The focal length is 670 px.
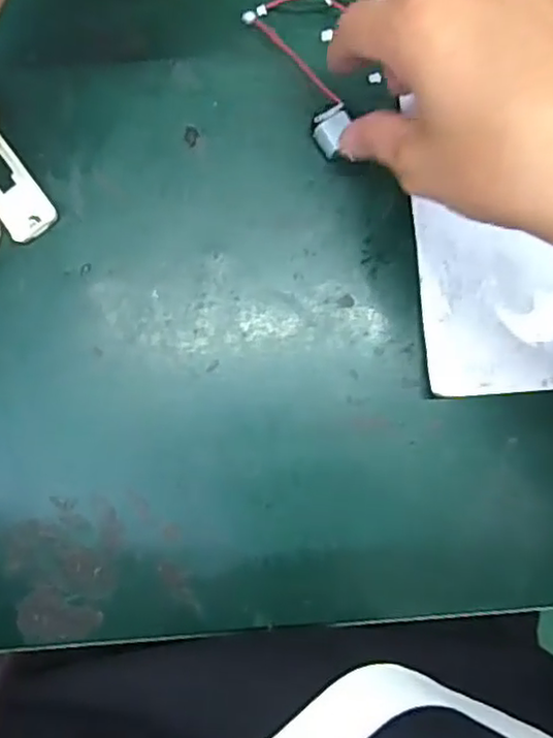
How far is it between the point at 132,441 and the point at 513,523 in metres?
0.19

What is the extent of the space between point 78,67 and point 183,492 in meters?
0.22

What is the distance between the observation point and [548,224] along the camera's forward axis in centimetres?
21.5

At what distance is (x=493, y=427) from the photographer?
0.34m

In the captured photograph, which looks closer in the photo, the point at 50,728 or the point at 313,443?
the point at 50,728

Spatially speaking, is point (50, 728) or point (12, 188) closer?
point (50, 728)

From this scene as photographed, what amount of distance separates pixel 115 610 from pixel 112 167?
0.22 meters

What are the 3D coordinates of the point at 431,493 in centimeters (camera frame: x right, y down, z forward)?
(7.5, 6.1, 33.6)

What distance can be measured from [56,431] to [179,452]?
0.06 meters

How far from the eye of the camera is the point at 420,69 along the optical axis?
22.1 centimetres

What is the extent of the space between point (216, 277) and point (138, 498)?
0.12 meters

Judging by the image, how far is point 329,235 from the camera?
33.7cm

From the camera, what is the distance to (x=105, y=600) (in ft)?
1.07

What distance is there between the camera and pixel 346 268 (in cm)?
33.7

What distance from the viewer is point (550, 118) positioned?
20.2 cm

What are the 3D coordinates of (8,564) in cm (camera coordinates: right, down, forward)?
(-13.0, 9.4, 32.3)

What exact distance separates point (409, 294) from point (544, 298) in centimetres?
6.7

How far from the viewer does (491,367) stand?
0.34 m

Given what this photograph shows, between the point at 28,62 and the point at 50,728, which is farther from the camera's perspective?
the point at 28,62

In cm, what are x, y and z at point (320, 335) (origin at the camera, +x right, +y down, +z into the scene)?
(2.2, -1.7, 33.5)

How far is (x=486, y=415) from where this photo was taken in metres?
0.34
